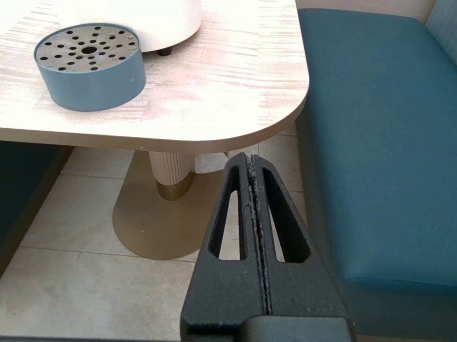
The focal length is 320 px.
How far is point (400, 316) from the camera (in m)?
0.666
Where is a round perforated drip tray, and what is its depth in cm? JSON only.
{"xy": [91, 47], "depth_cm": 37.1}
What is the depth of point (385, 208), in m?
0.639
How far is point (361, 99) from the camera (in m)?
0.890
